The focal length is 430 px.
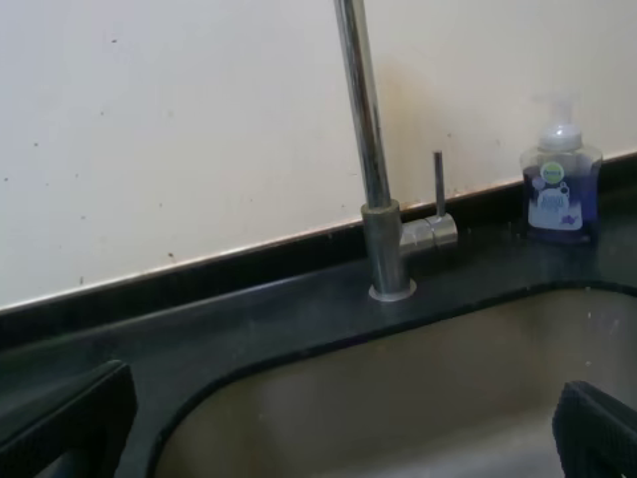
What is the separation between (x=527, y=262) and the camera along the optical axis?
0.42 meters

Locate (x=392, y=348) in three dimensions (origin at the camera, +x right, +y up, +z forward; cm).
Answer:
(6.2, -9.2, 36.1)

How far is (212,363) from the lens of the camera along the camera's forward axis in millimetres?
381

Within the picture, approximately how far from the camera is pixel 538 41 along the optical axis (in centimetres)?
47.7

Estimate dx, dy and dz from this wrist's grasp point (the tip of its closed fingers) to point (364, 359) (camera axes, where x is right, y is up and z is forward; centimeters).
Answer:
(3.2, -7.0, 26.1)

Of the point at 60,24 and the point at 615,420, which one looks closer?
the point at 615,420

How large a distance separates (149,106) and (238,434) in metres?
0.33

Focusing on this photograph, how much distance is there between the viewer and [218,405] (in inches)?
13.57

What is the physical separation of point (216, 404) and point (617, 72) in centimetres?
57.3

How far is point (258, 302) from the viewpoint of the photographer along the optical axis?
1.494 feet

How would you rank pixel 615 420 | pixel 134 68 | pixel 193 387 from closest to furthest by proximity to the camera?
pixel 615 420, pixel 193 387, pixel 134 68

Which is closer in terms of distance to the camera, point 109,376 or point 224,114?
point 109,376

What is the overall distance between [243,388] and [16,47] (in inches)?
15.11

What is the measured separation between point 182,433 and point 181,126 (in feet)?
1.00

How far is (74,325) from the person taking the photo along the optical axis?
0.50 m

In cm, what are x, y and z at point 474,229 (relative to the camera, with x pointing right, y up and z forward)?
(18.6, 1.2, 50.6)

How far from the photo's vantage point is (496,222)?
1.683ft

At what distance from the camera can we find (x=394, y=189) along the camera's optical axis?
520 mm

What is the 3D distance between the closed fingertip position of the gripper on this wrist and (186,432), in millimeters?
276

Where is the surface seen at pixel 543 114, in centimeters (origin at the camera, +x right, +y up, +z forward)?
(27.4, 15.1, 51.0)

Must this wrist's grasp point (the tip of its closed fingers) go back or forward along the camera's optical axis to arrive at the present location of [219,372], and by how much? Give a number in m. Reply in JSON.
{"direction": "forward", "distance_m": 0.271}

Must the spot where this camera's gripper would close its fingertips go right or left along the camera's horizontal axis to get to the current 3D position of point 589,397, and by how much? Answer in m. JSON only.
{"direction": "right", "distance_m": 0.047}

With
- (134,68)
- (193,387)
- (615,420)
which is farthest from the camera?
(134,68)

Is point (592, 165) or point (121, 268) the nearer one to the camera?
point (592, 165)

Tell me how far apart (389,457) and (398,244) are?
0.18 metres

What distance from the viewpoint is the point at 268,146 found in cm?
48.9

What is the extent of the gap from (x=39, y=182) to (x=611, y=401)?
1.758ft
